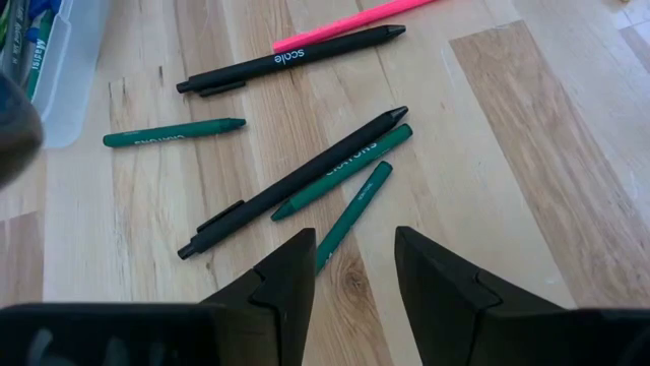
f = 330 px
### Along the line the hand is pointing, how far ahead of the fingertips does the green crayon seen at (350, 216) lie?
57mm.

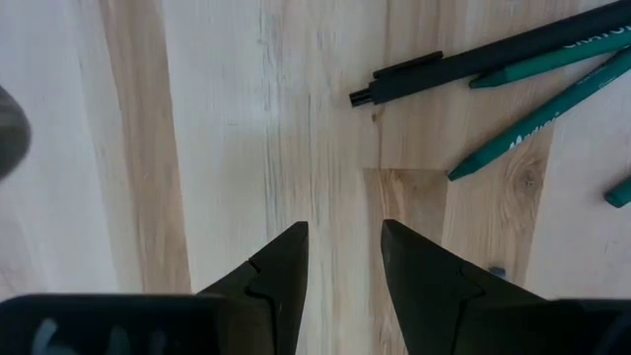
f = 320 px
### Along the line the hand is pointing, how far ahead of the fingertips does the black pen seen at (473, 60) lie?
43mm.

